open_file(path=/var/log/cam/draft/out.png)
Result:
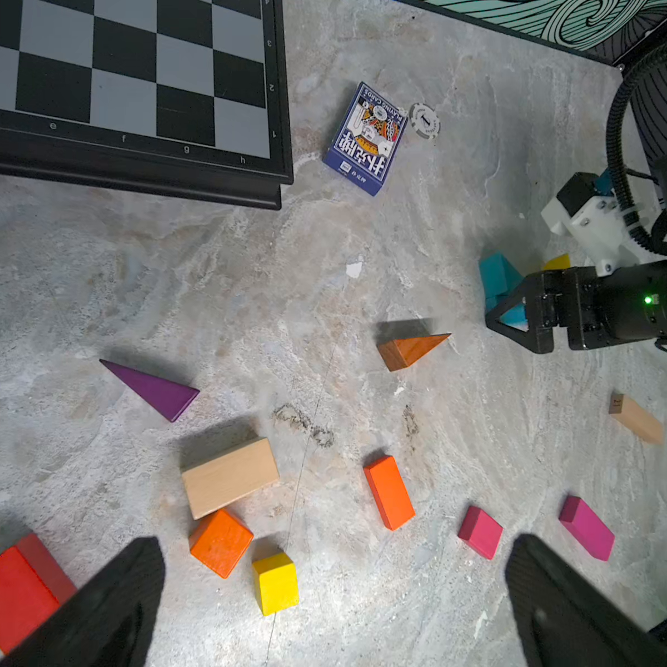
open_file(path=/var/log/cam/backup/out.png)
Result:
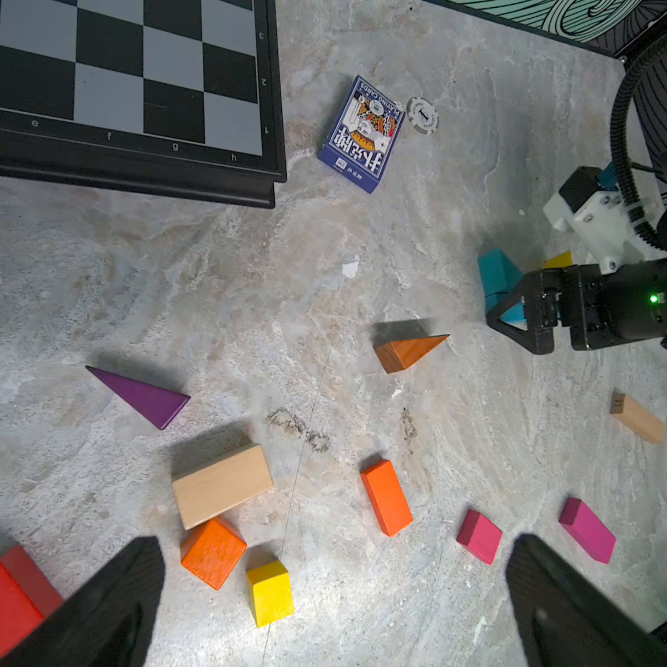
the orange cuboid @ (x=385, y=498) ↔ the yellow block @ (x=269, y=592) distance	106 millimeters
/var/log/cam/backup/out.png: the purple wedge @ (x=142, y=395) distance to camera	231 millimeters
